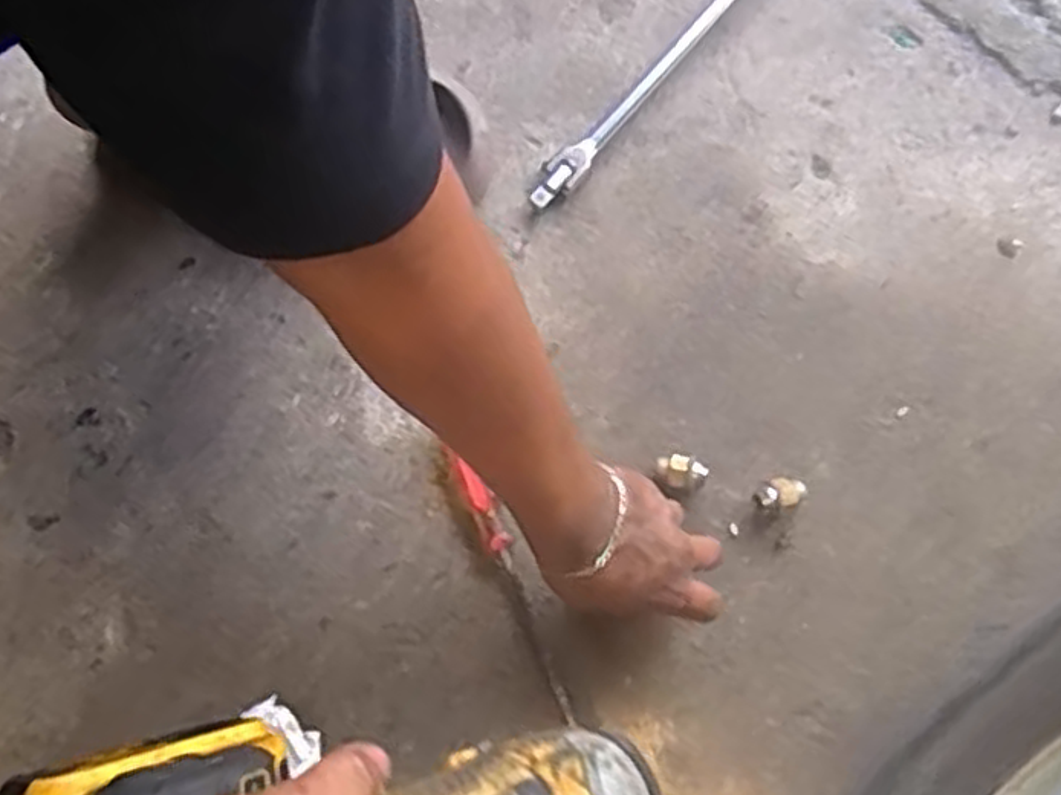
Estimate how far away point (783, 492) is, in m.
0.631
